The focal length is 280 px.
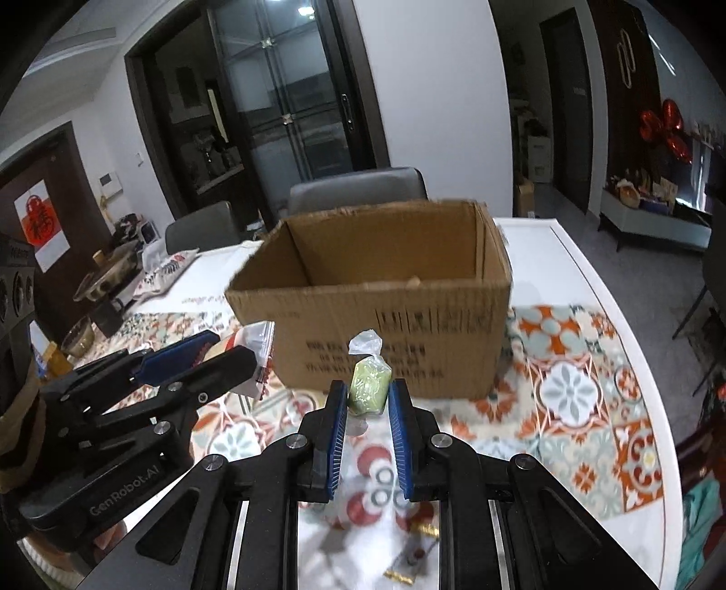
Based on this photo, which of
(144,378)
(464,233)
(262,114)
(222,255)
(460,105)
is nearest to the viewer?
(144,378)

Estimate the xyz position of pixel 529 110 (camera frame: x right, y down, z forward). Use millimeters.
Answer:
(2037, -2540, 2364)

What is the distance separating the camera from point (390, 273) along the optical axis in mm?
344

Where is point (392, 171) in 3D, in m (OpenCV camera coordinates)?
(0.061, -0.341, 0.612)

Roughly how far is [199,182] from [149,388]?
2733 millimetres

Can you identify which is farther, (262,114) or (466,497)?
(262,114)

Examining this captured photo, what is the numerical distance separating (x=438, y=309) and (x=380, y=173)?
55.3cm

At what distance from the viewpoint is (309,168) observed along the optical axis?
137.9cm

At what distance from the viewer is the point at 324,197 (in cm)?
66.6

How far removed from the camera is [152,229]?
5.390ft

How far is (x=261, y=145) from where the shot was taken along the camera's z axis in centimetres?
130.5

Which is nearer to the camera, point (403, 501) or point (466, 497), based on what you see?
point (466, 497)

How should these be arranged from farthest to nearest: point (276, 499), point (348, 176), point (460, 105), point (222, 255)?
point (460, 105), point (222, 255), point (348, 176), point (276, 499)

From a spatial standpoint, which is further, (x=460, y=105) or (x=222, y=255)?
(x=460, y=105)

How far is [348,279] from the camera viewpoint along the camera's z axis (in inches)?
14.38

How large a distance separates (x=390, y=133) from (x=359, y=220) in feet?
3.501

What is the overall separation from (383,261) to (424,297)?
167mm

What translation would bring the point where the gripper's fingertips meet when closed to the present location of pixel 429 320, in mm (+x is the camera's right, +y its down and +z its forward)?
(42, -31, 61)

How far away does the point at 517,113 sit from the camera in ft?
8.032

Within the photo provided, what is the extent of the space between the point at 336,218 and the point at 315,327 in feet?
0.481

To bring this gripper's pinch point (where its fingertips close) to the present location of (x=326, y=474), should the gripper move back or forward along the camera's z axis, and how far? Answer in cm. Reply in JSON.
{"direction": "back", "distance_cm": 6.3}

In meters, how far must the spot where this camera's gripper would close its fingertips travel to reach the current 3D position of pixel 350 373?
0.136

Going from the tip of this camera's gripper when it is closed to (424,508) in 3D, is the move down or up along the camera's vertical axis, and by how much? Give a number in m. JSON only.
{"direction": "down", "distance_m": 0.130}

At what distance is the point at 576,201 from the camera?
6.802 ft

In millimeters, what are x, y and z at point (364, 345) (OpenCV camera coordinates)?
(-2, 16, 140)

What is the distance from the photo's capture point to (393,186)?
614 millimetres

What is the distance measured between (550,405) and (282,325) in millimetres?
272
